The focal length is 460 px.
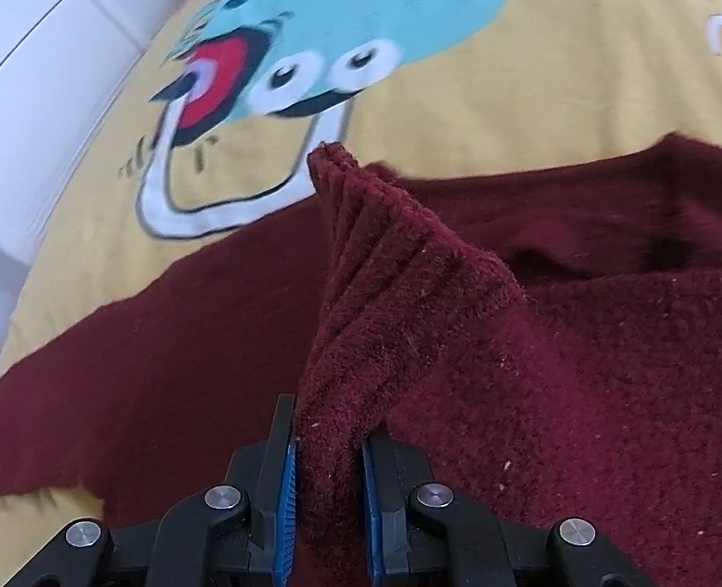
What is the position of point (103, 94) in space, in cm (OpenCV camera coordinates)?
(-67.1, -52.7, 99.6)

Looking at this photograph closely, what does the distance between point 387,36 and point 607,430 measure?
0.344 meters

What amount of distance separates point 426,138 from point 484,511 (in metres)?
0.241

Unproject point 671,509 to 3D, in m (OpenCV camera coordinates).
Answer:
(0.114, 0.077, 0.125)

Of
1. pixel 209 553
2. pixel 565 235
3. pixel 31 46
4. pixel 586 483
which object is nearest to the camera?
pixel 209 553

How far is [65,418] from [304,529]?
306 millimetres

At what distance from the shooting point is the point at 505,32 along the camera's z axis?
289mm

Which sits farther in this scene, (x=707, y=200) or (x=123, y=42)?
(x=123, y=42)

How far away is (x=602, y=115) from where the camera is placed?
22.1cm

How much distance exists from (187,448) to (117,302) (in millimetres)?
164

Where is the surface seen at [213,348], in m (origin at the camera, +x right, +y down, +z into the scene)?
(-0.087, 0.033, 0.260)

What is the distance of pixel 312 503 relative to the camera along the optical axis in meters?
0.095

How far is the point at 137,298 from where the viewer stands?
329mm

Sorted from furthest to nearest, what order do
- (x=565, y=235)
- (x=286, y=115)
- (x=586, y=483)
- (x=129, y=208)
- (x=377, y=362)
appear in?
(x=129, y=208) → (x=286, y=115) → (x=565, y=235) → (x=586, y=483) → (x=377, y=362)

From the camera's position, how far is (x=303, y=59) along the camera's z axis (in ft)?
1.298

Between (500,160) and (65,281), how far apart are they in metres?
0.456

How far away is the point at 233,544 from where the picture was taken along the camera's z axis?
6.7cm

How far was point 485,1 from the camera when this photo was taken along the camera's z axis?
1.050ft

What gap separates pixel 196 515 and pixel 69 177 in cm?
114.0

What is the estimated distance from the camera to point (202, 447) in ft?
0.764

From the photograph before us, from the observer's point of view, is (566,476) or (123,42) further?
(123,42)

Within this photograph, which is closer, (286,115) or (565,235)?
(565,235)

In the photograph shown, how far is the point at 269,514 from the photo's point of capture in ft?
0.233
